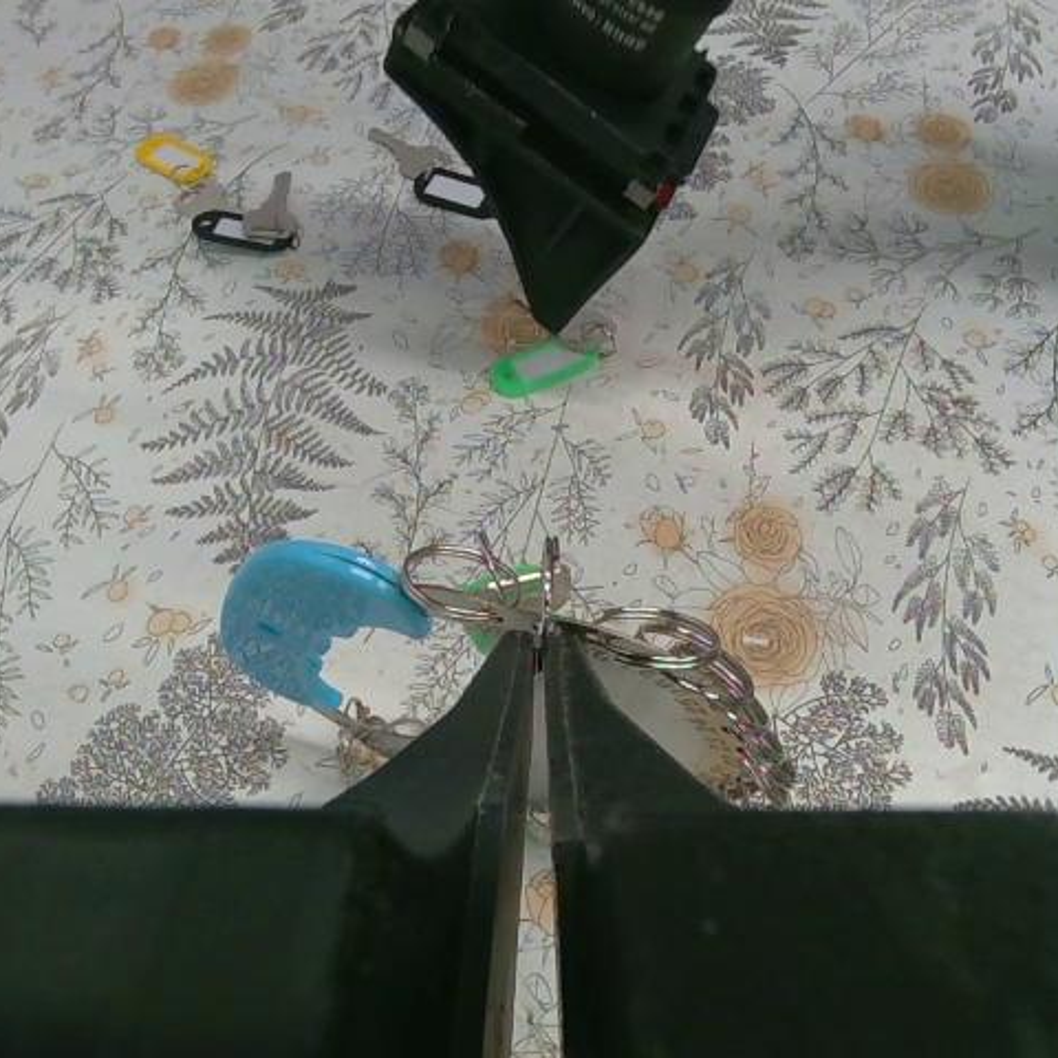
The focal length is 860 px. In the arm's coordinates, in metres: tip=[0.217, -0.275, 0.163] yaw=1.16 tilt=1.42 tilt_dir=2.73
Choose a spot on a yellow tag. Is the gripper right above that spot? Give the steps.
Yellow tag: pixel (177, 159)
Going straight down, the gripper lands at: (562, 836)
Offset right in the picture ≈ -0.198 m
Offset up in the picture ≈ 0.338 m
Picture right, in the arm's axes = (cos(yaw), sin(yaw)) = (cos(1.16), sin(1.16)) = (0.399, 0.917)
Picture up, in the arm's axes = (-sin(yaw), cos(yaw)) = (-0.917, 0.399)
Move = offset right × picture right + offset up × picture up = -0.198 × (0.399, 0.917) + 0.338 × (-0.917, 0.399) = (-0.389, -0.047) m
New position = tip + move = (0.217, -0.275) + (-0.389, -0.047) = (-0.172, -0.322) m
Distance to move = √((-0.389)² + (-0.047)²) = 0.392 m
Lined up (within 0.02 m)? 0.392 ≥ 0.02, so no
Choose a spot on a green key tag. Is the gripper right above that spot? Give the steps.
Green key tag: pixel (543, 364)
Going straight down, the gripper lands at: (562, 836)
Offset right in the picture ≈ -0.007 m
Offset up in the picture ≈ 0.193 m
Picture right, in the arm's axes = (cos(yaw), sin(yaw)) = (cos(1.16), sin(1.16)) = (0.399, 0.917)
Picture up, in the arm's axes = (-sin(yaw), cos(yaw)) = (-0.917, 0.399)
Move = offset right × picture right + offset up × picture up = -0.007 × (0.399, 0.917) + 0.193 × (-0.917, 0.399) = (-0.180, 0.071) m
New position = tip + move = (0.217, -0.275) + (-0.180, 0.071) = (0.037, -0.204) m
Distance to move = √((-0.180)² + 0.071²) = 0.193 m
Lined up (within 0.02 m)? 0.193 ≥ 0.02, so no
